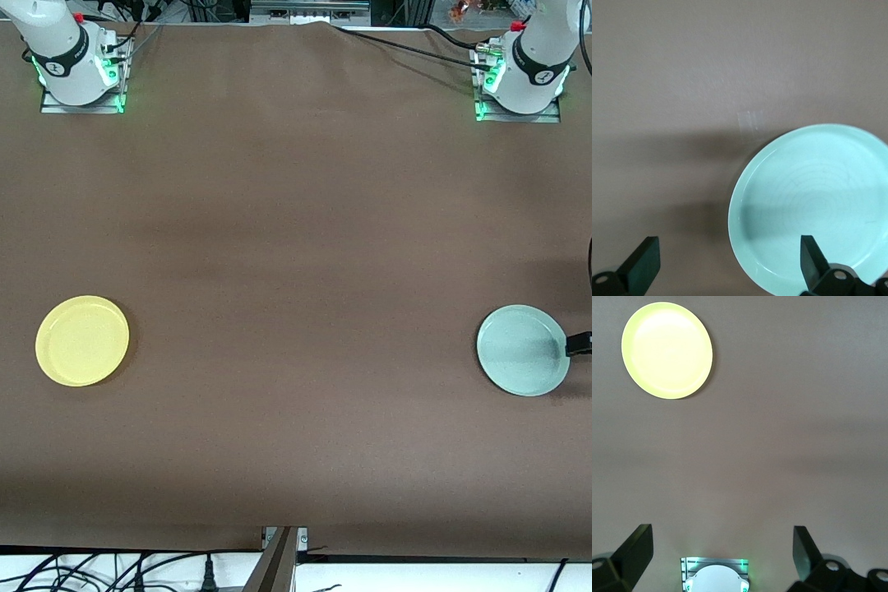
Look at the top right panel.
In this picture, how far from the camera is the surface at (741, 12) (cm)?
Roughly 21.4 cm.
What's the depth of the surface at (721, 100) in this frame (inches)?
Its depth is about 8.9 in.
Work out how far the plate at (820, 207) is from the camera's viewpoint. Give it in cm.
I'd say 24.8 cm.
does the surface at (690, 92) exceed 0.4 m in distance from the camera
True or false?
false
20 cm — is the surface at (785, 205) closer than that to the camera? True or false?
false
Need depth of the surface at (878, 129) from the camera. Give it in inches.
Depth: 9.5 in.
